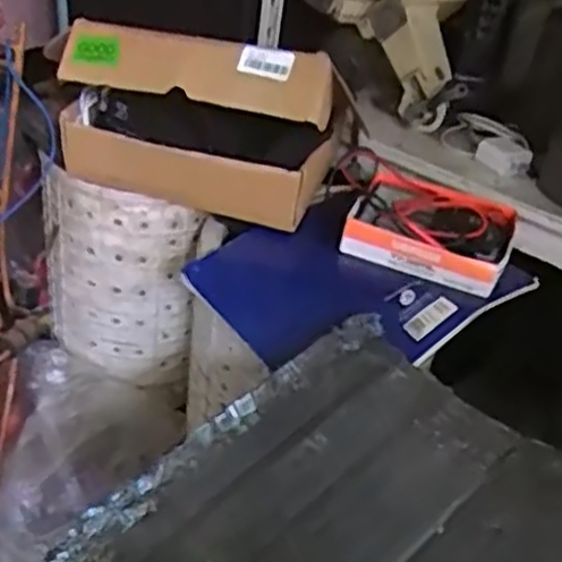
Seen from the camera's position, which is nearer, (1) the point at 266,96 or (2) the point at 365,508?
(2) the point at 365,508

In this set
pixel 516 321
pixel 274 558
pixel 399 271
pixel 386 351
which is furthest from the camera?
pixel 516 321

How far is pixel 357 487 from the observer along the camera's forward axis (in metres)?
0.610

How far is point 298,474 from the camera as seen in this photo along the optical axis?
24.24 inches

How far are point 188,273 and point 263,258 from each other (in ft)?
0.276

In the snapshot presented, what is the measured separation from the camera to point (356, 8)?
105.9cm

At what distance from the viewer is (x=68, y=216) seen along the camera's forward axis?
92.5cm

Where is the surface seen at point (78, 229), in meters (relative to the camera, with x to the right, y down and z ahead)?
(-0.242, -0.062, 0.928)

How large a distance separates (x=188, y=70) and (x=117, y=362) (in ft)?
1.364

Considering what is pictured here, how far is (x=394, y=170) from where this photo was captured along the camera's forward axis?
935mm

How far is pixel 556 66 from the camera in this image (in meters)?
0.911

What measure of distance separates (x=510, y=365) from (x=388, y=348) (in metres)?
0.510

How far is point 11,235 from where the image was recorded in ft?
3.736

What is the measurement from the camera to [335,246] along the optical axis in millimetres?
830

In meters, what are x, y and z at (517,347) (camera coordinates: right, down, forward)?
(0.339, 0.098, 1.167)

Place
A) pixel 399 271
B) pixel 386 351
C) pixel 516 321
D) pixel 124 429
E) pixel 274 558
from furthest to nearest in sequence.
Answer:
pixel 516 321, pixel 124 429, pixel 399 271, pixel 386 351, pixel 274 558

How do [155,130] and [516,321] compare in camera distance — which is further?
[516,321]

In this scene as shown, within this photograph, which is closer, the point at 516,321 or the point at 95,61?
the point at 95,61

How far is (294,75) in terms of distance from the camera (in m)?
0.765

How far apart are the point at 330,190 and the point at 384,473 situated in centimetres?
39.6

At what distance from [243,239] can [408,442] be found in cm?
29.5

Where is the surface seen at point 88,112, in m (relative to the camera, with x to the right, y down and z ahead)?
(-0.214, -0.187, 0.874)

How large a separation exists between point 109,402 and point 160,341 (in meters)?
0.109
